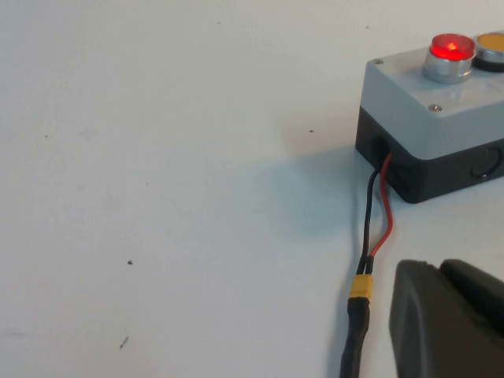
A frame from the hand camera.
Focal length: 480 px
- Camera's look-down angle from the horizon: 42 deg
